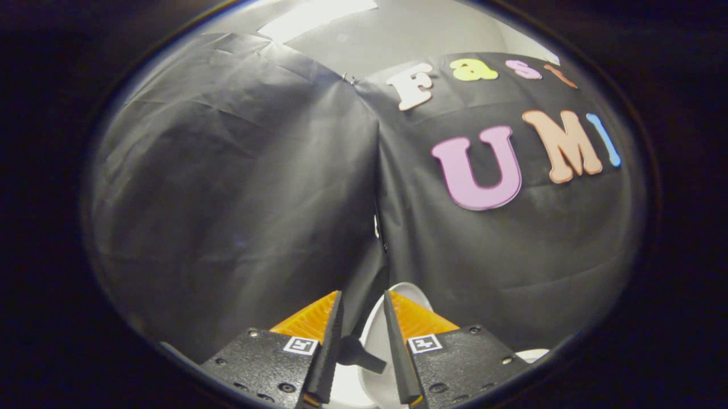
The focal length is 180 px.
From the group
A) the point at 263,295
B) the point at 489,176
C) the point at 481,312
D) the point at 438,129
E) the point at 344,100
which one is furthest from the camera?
the point at 344,100

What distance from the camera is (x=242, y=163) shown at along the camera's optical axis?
0.360 m

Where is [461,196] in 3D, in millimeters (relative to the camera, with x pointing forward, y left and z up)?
(480, -265, 38)

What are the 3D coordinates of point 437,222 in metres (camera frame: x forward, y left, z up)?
(0.494, -0.194, -0.048)

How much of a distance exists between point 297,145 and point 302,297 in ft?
1.537

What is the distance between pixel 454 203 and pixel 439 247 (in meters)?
0.153

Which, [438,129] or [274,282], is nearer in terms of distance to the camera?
[274,282]

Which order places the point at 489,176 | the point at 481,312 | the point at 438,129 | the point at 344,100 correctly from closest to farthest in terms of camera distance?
the point at 481,312 → the point at 489,176 → the point at 438,129 → the point at 344,100

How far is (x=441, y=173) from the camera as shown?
535mm

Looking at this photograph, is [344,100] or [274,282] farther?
[344,100]

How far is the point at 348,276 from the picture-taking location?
0.417 metres

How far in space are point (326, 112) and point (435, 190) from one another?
0.553 m

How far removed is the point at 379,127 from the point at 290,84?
484mm

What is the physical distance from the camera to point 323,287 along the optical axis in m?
0.358

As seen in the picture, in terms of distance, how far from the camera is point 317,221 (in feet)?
1.359

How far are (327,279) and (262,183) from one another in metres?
0.296

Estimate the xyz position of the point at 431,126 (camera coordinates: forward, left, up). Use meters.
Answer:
(0.575, -0.227, 0.338)

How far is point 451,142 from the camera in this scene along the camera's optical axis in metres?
0.525

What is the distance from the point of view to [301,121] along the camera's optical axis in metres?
0.540

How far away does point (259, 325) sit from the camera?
23.0cm

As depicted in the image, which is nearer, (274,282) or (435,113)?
(274,282)

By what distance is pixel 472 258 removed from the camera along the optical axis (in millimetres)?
411

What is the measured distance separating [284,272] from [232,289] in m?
0.125
